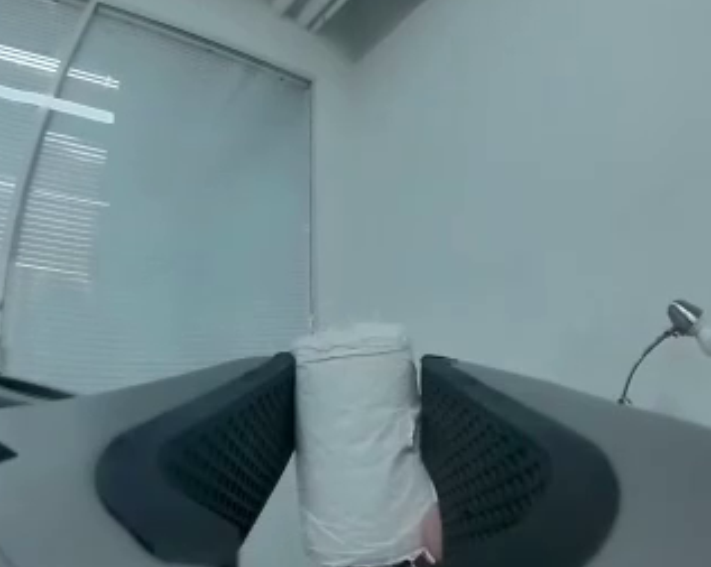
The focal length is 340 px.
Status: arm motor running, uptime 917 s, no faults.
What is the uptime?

917 s

how much further back is the surface at <265, 189> compared to the white roll at <357, 440>
Report lengths in inches.

about 48.5 inches

Now find how far the surface at <209, 54> is from the white roll at <357, 440>. Report lengths in inches.

about 64.1 inches

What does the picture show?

A gripper with two dark textured fingers holds a white roll in a room with pale walls, a large glass panel with blinds, and a shiny metallic object on a thin curved stem at the right.

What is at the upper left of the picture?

It is a large window or glass panel with blinds.

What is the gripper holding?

A white cloth-like roll

